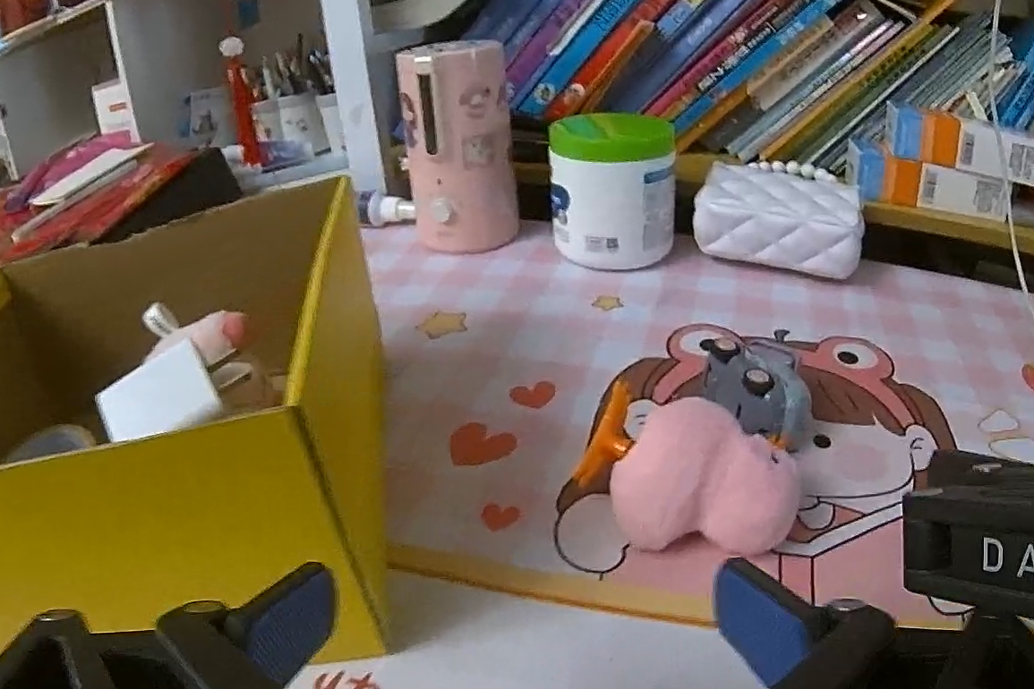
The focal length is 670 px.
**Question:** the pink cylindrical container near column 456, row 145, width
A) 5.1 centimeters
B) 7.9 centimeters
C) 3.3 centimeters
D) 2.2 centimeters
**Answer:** B)

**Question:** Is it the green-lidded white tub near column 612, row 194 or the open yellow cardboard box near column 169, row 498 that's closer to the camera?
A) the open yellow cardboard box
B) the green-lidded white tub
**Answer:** A)

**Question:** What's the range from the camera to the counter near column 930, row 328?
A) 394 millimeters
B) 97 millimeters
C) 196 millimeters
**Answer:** A)

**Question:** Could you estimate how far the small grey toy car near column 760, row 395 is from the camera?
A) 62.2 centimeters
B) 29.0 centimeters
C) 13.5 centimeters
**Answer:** B)

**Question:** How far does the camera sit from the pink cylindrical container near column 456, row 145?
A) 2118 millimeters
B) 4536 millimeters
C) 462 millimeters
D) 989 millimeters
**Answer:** C)

